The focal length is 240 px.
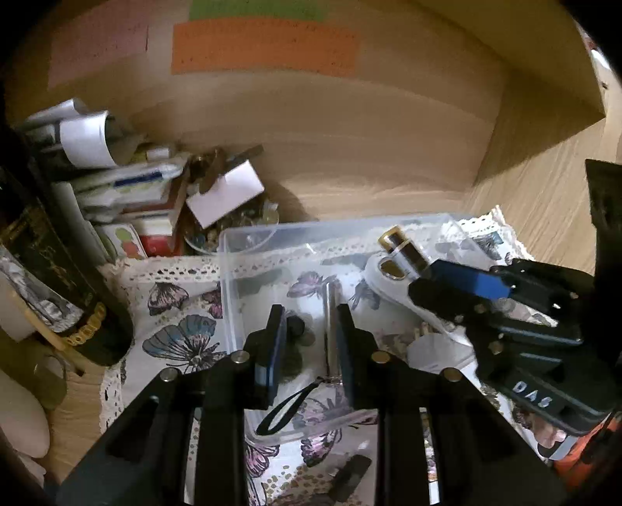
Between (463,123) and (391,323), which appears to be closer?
(391,323)

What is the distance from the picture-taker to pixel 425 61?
8.68 inches

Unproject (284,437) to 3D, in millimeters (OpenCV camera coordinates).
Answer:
(-13, 88, 87)

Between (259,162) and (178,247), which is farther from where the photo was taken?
(259,162)

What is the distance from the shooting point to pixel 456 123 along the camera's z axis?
0.302 meters

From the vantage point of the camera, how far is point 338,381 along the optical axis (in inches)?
6.85

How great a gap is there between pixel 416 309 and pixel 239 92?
0.981 feet

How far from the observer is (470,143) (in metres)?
0.335

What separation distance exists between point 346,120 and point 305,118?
0.054 metres

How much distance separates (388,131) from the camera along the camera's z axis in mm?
293

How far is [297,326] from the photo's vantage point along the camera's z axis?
0.649 feet

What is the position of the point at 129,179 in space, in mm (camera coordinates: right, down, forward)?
(-141, -56, 140)

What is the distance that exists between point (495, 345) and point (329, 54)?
29.6 centimetres

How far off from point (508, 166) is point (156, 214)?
0.534 meters

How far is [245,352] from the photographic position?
0.080m

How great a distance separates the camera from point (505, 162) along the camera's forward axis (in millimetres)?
315

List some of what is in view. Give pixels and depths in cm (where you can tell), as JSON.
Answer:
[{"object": "wooden back wall", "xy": [350, 148], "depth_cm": 29.7}, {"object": "clear plastic bin", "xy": [249, 241]}]

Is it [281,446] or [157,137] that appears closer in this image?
[281,446]
